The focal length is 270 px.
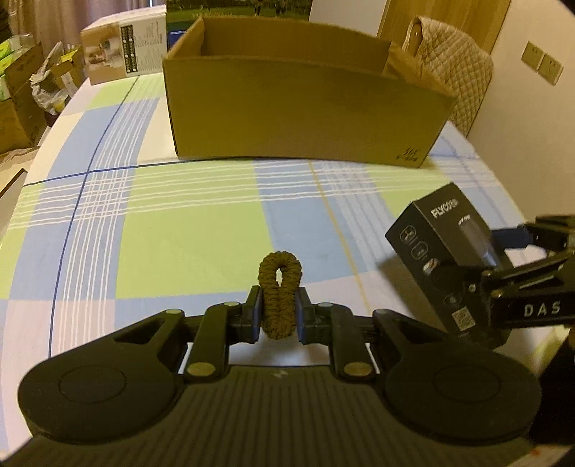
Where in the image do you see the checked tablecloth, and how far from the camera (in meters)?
[187,230], 0.249 meters

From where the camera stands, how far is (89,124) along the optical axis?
1.084 feet

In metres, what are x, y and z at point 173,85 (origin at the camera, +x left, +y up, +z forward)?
(0.105, 0.141, 0.223)

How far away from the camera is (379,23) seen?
0.582 meters

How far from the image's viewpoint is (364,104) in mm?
260

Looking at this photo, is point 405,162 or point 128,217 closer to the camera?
point 128,217

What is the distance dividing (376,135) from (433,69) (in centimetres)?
61.8

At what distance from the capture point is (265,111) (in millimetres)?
263

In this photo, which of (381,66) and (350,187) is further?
(381,66)

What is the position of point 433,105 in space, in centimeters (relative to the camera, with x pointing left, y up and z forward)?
(-18.3, 14.6, 25.9)

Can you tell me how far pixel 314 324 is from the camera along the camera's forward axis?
0.100m

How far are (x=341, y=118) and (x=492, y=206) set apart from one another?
297mm

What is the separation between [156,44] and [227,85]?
32.7 centimetres

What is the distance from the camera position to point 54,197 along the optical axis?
0.806 feet

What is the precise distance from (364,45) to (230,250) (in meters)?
0.409

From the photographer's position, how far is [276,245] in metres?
0.251

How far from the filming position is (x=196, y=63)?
0.207m
